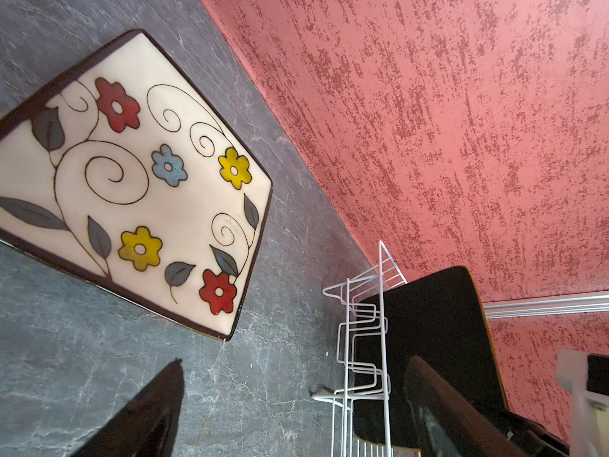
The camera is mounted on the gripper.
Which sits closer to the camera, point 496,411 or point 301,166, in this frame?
Pretty sure it's point 496,411.
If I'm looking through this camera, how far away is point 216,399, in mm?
238 millimeters or so.
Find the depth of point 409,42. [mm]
Estimated at 363 millimeters.
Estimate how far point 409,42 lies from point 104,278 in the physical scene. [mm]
I get 440 millimeters.
